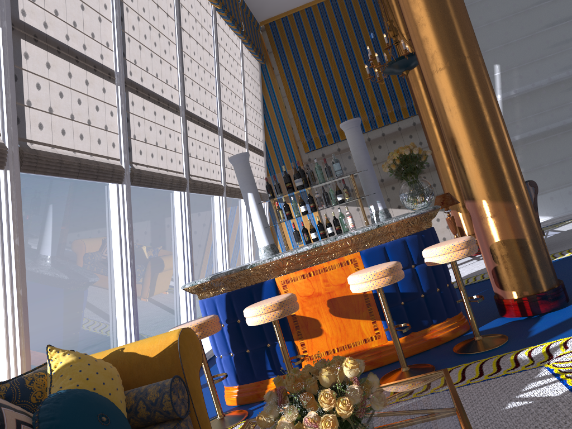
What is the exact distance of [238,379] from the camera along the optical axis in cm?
400

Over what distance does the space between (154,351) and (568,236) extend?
657 cm

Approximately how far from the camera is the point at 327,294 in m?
3.89

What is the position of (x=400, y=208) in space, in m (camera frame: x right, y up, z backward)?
(2.15, 0.24, -10.27)

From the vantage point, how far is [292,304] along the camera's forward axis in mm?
3407

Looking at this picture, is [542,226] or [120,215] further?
[542,226]

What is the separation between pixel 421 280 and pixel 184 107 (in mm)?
3970

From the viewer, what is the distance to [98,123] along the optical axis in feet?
14.5

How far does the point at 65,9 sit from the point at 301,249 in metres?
2.74

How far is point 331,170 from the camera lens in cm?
530

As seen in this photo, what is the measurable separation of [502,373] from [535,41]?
8.72m

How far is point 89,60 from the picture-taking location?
14.2 feet

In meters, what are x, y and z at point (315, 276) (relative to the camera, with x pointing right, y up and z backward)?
(0.15, -0.45, -3.89)

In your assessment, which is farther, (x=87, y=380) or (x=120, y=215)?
(x=120, y=215)

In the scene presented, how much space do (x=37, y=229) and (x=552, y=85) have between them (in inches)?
846

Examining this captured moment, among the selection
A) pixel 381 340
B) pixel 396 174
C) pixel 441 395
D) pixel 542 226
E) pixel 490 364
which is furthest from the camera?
pixel 542 226

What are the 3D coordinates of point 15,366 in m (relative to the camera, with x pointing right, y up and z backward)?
(-1.87, -0.97, -3.30)

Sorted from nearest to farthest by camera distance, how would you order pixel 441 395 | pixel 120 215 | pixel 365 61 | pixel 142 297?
1. pixel 441 395
2. pixel 120 215
3. pixel 365 61
4. pixel 142 297

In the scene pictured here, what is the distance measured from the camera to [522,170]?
9699 mm

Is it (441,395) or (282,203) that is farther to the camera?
(282,203)

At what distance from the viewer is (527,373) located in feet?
9.26

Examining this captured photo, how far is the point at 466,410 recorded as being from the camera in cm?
260

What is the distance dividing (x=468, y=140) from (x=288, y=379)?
2.95 m
